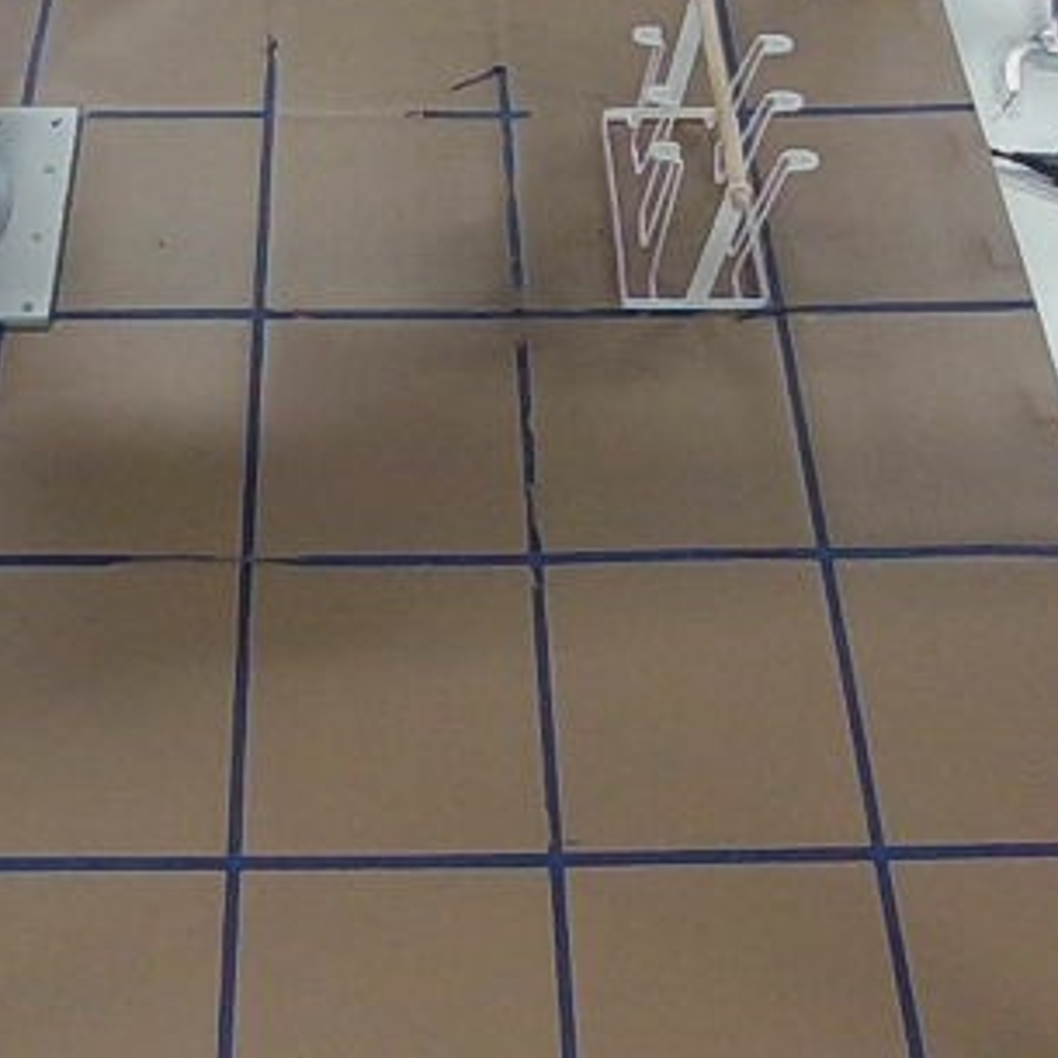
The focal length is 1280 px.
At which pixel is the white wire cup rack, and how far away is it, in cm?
(688, 192), 124.7 cm
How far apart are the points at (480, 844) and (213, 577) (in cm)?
29.8
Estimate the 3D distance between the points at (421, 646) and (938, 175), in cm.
69.7
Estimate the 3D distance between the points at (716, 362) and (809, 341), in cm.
8.8
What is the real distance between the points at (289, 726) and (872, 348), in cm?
61.6
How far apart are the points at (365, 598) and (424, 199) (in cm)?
40.8
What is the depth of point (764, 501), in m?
1.08
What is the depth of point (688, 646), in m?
1.02
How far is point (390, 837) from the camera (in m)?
0.95
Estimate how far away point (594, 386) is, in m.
1.15
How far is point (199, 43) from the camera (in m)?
1.35
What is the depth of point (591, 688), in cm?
100.6
